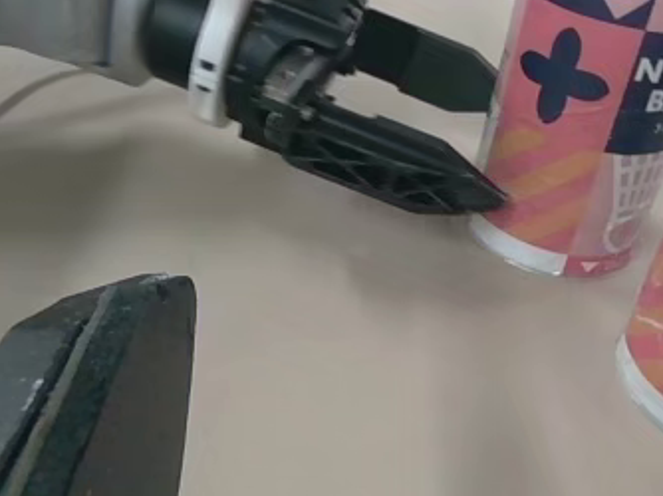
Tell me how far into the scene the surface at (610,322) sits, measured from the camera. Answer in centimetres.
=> About 25.3 centimeters.
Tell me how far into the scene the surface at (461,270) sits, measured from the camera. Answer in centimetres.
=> About 26.9 centimeters.
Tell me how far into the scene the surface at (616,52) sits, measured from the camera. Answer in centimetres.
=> About 22.3 centimeters.
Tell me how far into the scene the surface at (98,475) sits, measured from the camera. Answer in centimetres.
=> About 6.6 centimeters.
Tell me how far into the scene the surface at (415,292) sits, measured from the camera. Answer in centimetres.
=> About 25.9 centimeters.
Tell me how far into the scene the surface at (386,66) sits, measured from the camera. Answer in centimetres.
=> About 33.1 centimeters.
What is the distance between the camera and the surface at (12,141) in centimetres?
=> The surface at (12,141) sits about 31.6 centimeters away.
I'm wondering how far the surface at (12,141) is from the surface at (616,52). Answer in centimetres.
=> Just about 23.2 centimeters.
